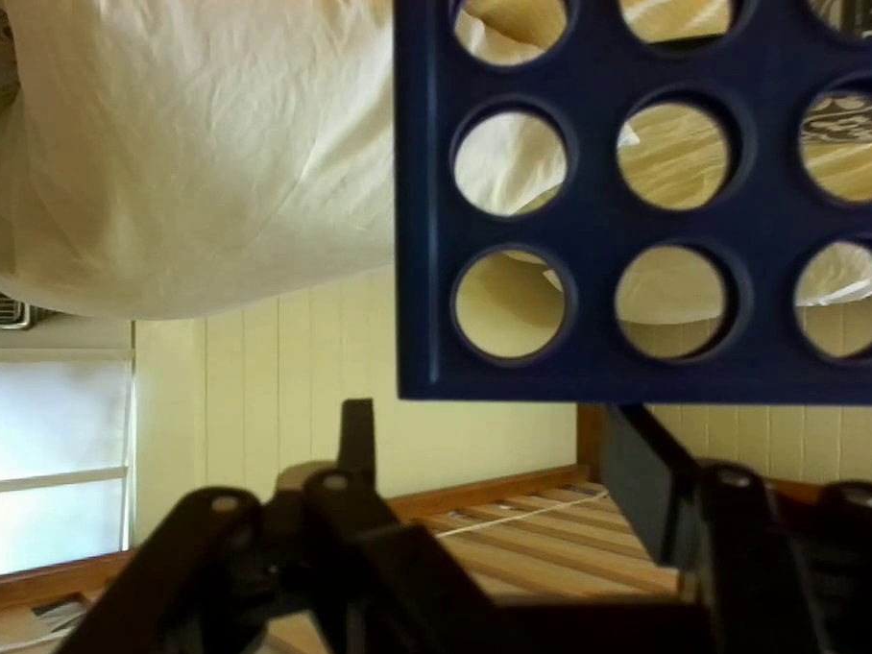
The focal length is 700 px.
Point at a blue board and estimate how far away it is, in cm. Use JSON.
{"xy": [753, 79], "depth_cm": 14.3}
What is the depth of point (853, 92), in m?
0.147
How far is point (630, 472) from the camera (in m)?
0.152
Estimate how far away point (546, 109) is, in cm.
15.1
